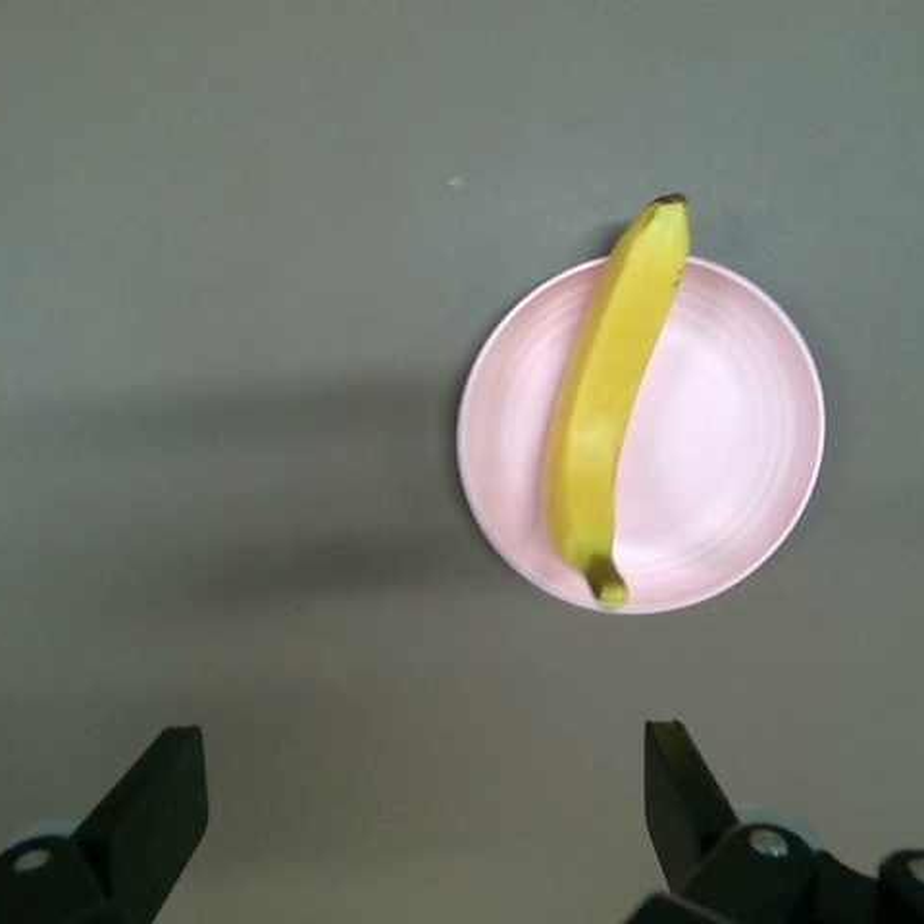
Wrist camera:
- Gripper needs to face the pink plate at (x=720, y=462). What's the shift across and up/down?
- 152 millimeters right, then 31 millimeters up
- If I'm looking through this camera, how far away is the pink plate?
- roughly 418 millimeters
